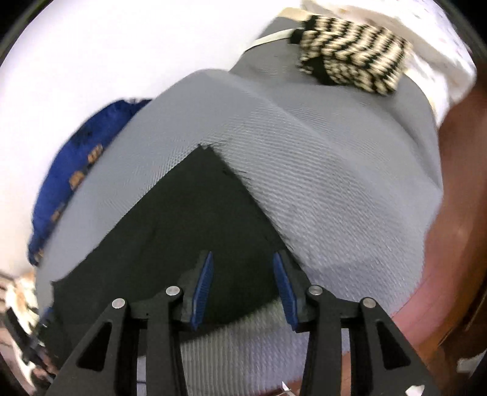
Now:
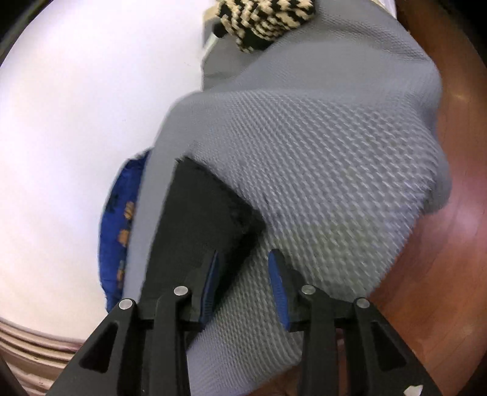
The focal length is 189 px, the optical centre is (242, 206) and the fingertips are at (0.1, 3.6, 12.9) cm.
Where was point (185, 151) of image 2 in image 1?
[208, 138]
